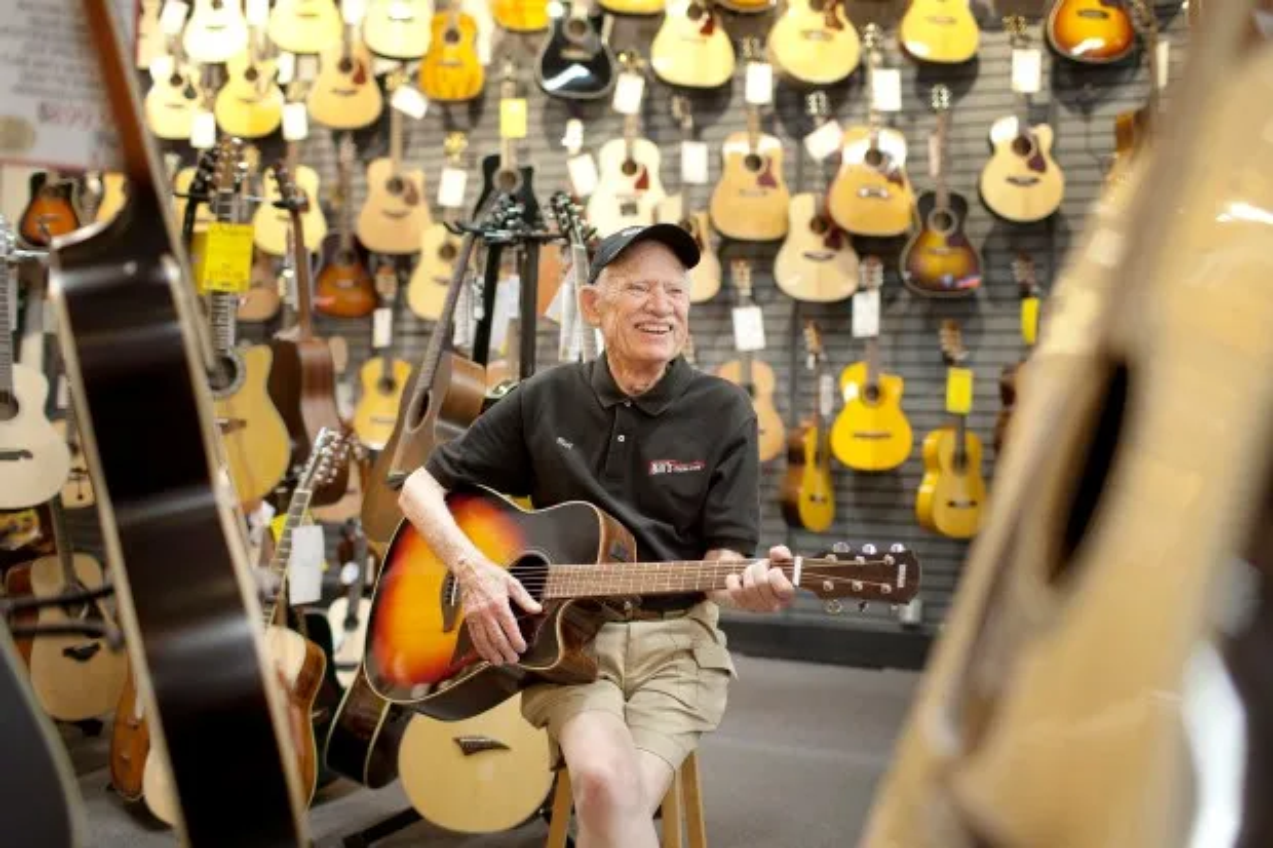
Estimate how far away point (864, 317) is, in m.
5.184
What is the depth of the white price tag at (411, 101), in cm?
578.1
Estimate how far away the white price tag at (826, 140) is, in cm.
527.7
